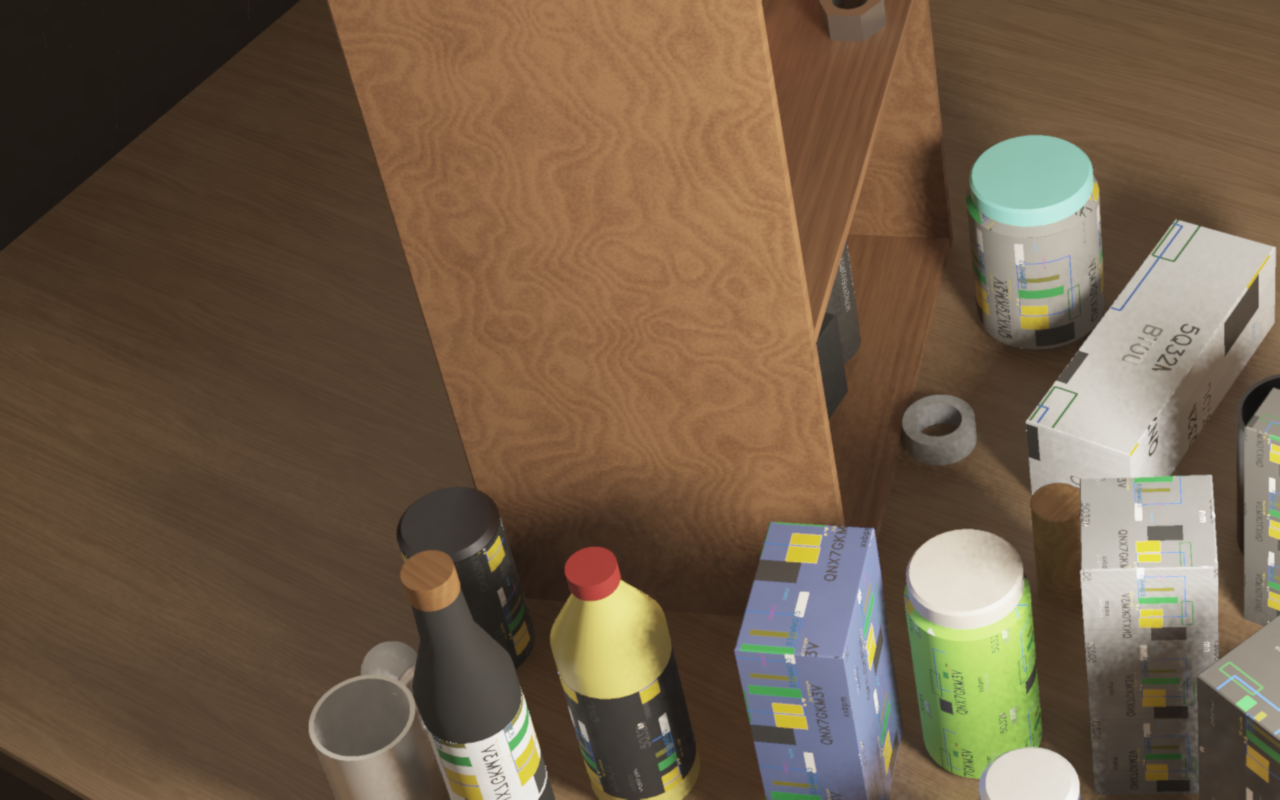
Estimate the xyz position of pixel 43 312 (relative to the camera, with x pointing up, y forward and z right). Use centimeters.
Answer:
(6.9, 196.4, -47.1)

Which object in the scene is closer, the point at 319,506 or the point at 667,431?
the point at 667,431

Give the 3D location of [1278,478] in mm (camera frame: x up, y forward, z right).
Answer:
(-45, 1440, 370)

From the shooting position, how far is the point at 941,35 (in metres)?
2.029

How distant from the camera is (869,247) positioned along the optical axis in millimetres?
1842

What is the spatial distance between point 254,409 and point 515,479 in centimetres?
33.9

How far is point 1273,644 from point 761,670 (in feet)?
0.904

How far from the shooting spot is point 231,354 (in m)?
1.889

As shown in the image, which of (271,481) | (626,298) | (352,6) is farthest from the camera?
(271,481)

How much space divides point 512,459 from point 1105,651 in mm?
398

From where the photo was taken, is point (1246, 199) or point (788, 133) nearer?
point (788, 133)

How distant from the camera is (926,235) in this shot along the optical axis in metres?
1.838

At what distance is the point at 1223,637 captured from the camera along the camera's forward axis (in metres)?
1.538

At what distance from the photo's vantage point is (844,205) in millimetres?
1506

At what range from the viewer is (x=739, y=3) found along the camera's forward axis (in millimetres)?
1263

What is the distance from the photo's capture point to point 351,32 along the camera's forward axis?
1.343 meters

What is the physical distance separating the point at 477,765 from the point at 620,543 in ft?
0.688
